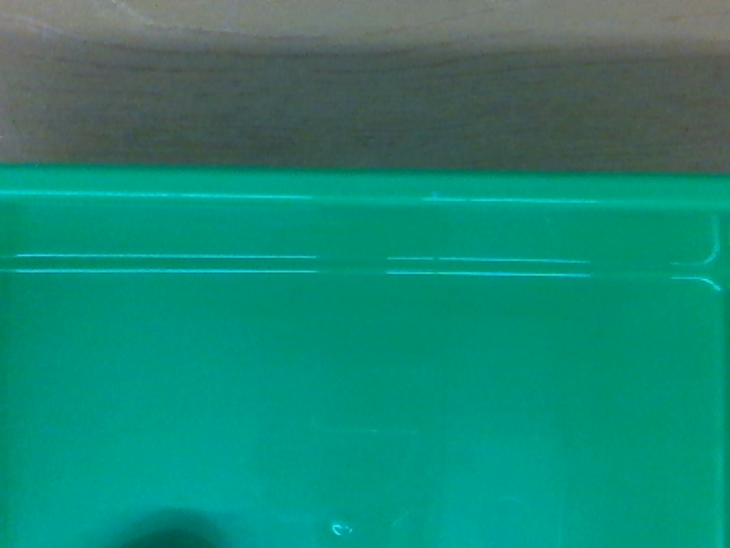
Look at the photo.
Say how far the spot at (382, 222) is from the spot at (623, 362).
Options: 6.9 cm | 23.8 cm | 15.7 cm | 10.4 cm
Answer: 15.7 cm
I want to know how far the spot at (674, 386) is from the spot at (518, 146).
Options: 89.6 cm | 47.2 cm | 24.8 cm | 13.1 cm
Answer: 13.1 cm
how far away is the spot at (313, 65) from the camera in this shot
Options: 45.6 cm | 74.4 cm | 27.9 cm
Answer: 45.6 cm
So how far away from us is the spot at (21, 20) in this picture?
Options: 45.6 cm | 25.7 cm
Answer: 45.6 cm
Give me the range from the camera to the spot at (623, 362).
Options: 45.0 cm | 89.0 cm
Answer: 45.0 cm
